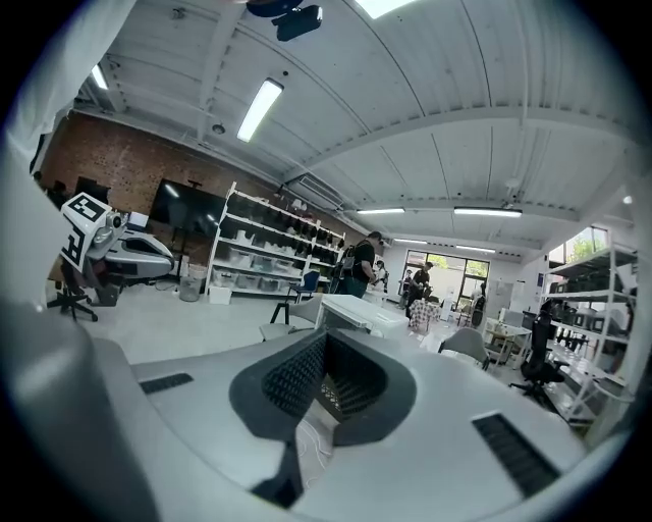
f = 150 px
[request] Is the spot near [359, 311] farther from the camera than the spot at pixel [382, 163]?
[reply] No.
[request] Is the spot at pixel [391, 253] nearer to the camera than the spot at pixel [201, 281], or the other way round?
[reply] The spot at pixel [201, 281] is closer.
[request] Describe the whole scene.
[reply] A wide, round-edged view shows a bright workshop with a white ceiling, long strip lights and a brick wall. Shelves full of items stand along the sides, with chairs, tables and several people further back. A pale surface with a dark, mesh-like opening fills the foreground.
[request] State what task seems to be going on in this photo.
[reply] No clear manipulation task is visible; the camera is just looking out over a workshop where people are standing.
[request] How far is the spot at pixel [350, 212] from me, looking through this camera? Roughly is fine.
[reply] That's 4.8 m.
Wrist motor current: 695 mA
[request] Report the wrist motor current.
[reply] The wrist motor current is 695 mA.
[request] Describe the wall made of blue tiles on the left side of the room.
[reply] That wall is brown brick, not blue tile.
